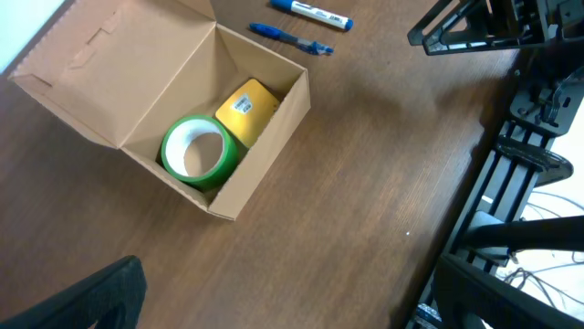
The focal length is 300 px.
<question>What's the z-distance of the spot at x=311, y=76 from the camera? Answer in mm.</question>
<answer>443 mm</answer>
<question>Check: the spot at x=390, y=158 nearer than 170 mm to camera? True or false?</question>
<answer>False</answer>
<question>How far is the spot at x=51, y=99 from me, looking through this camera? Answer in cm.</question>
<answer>35.4 cm</answer>
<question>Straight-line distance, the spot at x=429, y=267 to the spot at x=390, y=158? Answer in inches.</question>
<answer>5.7 in</answer>
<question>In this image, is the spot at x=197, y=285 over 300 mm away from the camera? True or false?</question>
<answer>True</answer>
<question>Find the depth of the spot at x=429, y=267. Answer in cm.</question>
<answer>36.0 cm</answer>
